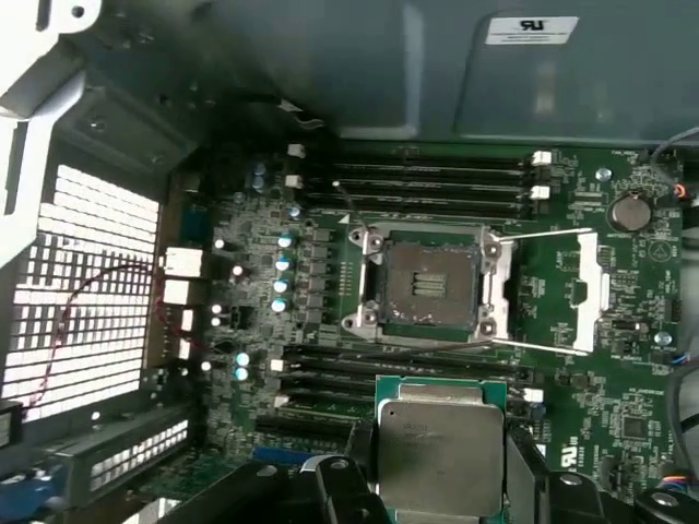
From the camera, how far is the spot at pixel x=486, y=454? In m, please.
~0.132 m

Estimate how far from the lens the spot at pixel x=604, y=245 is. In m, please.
~0.249 m

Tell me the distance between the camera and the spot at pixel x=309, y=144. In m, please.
~0.276 m

